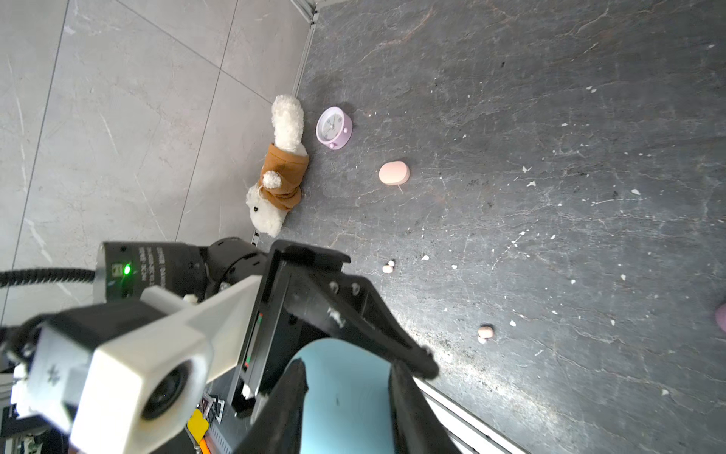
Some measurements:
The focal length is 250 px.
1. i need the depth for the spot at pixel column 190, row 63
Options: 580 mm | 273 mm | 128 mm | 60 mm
580 mm
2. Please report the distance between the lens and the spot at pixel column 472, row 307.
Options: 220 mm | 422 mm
422 mm
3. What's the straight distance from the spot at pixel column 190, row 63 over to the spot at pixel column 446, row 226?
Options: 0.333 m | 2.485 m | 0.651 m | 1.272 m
0.651 m
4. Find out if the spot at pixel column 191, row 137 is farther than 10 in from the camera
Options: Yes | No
Yes
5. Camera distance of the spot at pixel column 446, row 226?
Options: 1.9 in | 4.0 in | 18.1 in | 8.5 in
18.1 in
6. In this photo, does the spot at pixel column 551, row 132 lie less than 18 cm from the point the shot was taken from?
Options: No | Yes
No
